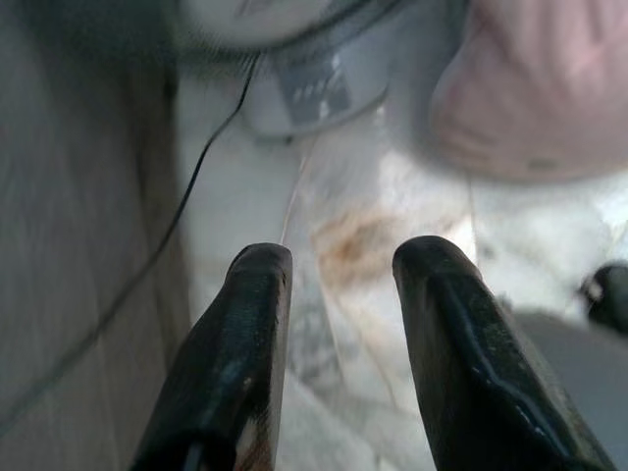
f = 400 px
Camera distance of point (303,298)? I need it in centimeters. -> Its depth is about 65.1 centimeters.
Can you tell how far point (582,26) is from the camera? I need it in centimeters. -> Point (582,26) sits about 32.7 centimeters away.
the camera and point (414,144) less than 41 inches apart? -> yes
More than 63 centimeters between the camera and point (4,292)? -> no
